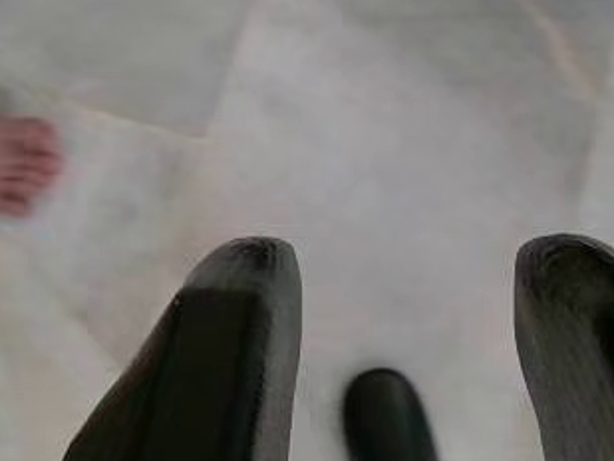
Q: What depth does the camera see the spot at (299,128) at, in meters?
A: 0.705 m
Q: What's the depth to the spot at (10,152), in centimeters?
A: 69.9 cm
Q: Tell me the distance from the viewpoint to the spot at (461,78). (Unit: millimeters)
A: 697 mm
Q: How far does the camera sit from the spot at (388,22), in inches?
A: 28.0 in
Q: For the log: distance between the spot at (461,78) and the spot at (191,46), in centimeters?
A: 24.1 cm
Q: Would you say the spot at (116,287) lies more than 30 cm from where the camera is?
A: Yep
